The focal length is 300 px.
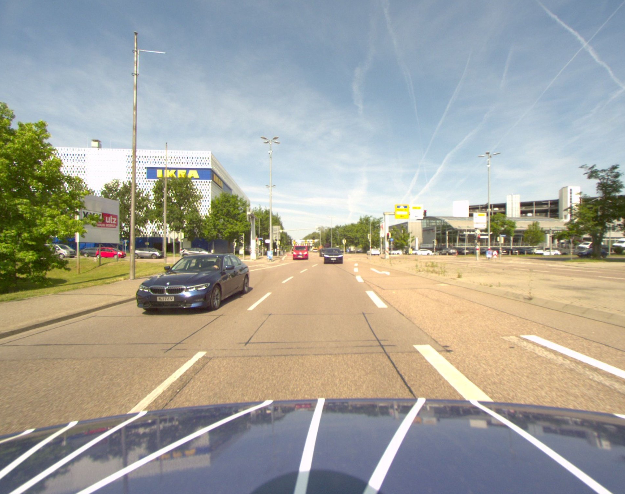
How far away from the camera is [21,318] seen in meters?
7.12

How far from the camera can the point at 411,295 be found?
9889mm

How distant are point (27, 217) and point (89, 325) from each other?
9.04 m

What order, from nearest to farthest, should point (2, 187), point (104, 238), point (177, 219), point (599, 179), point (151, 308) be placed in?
point (151, 308) < point (2, 187) < point (104, 238) < point (599, 179) < point (177, 219)

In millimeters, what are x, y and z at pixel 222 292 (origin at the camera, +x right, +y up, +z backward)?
(-2422, -1240, -8171)

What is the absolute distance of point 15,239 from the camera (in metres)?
13.0

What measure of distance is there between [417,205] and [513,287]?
28.6 m

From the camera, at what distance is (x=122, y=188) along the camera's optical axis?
71.7 metres

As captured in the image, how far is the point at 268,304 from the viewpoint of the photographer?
9015mm

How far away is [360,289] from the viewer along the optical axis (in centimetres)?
1175

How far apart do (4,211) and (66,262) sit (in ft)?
10.1

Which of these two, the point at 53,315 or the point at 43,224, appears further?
the point at 43,224

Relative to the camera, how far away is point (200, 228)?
2884 inches

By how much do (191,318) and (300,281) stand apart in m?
8.02

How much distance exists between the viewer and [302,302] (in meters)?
9.13

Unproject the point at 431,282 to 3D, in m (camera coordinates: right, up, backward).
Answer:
(5.49, -1.62, -13.30)

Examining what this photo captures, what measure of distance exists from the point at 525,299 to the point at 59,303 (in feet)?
42.9

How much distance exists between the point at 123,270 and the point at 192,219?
4522 cm

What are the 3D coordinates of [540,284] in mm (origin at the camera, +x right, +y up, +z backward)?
(8568, -1399, -10751)

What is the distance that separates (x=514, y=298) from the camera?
815 centimetres

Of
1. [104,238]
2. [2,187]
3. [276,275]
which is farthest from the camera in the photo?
[104,238]

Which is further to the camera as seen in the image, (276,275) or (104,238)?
(104,238)

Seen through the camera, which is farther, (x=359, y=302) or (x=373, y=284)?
(x=373, y=284)
